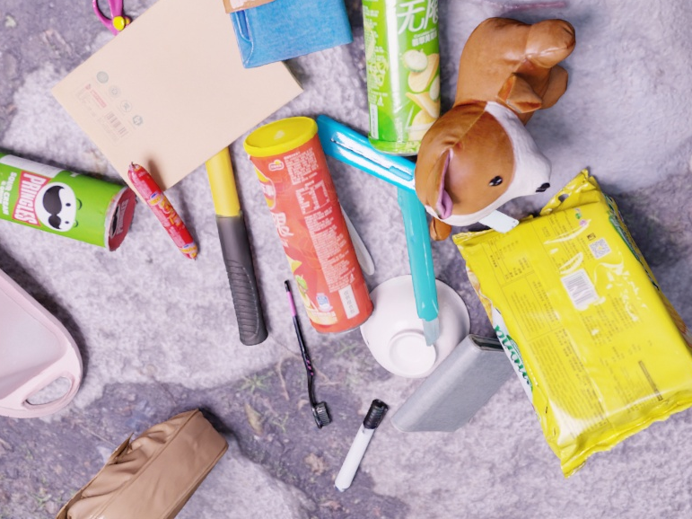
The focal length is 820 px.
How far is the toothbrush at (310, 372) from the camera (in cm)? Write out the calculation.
Opposite edges: (283, 282), (326, 425)
True size across the view: about 16.5 cm
Size in pixels = sqrt((326 - 283)^2 + (425 - 282)^2) = 149 px
Depth = focal length * true size / size in pixels = 820 * 16.5 / 149 = 90.8 cm
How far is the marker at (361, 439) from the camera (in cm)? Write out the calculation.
Opposite edges: (382, 400), (337, 490)
True size across the view: about 11.4 cm
Size in pixels = sqrt((382 - 337)^2 + (490 - 400)^2) = 101 px
Depth = focal length * true size / size in pixels = 820 * 11.4 / 101 = 92.6 cm
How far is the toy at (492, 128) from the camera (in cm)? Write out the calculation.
Opposite edges: (487, 18), (446, 238)
True size across the view: about 19.6 cm
Size in pixels = sqrt((487 - 446)^2 + (238 - 18)^2) = 224 px
Depth = focal length * true size / size in pixels = 820 * 19.6 / 224 = 71.8 cm
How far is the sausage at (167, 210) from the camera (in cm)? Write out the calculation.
Opposite edges: (129, 165), (196, 257)
True size across the view: about 11.6 cm
Size in pixels = sqrt((196 - 129)^2 + (257 - 165)^2) = 114 px
Depth = focal length * true size / size in pixels = 820 * 11.6 / 114 = 83.4 cm
